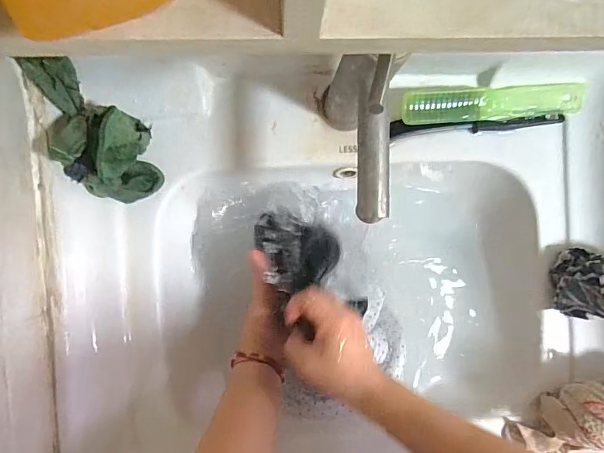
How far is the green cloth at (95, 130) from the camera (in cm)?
40.0
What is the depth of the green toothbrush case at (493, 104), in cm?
46.4
